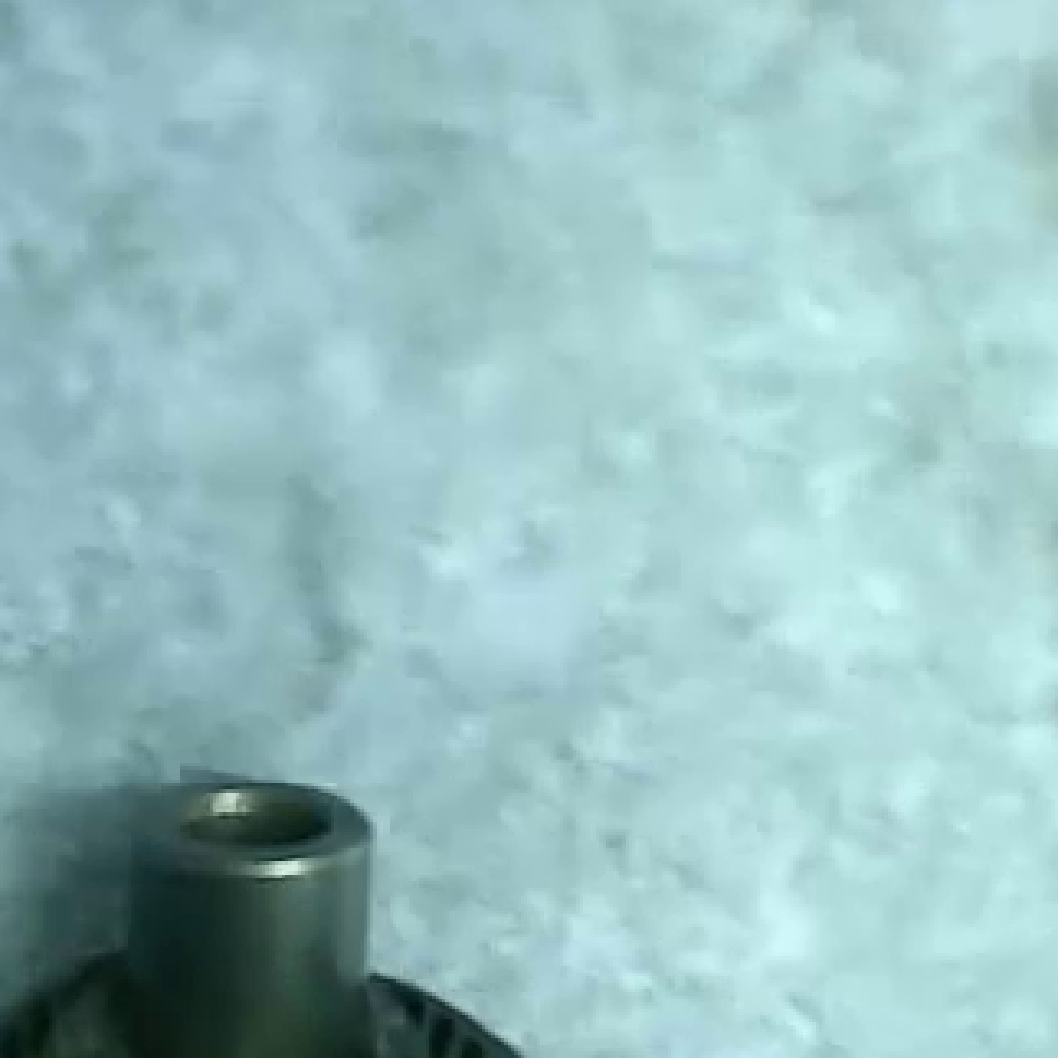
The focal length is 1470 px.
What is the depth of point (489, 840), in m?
0.132
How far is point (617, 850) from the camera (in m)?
0.133
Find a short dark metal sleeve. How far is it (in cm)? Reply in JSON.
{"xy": [253, 876], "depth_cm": 10.3}
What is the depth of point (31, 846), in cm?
12.8
